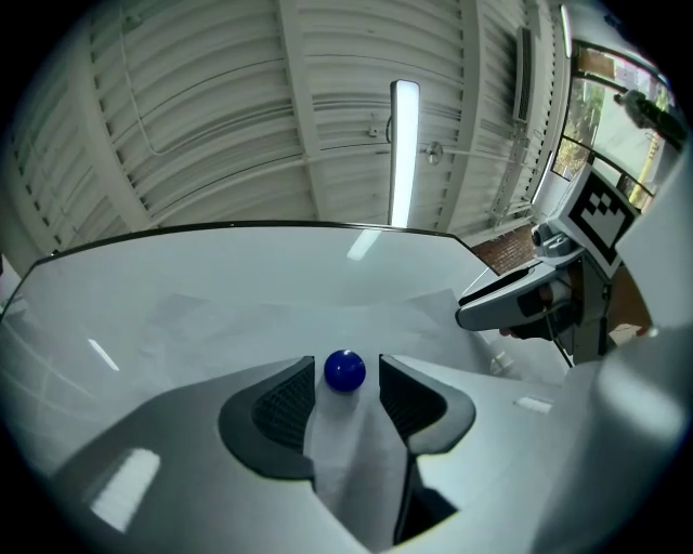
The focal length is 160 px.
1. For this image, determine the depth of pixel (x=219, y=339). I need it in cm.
10.6cm
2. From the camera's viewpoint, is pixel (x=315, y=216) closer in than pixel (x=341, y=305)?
No
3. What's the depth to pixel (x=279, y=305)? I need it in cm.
14.4cm
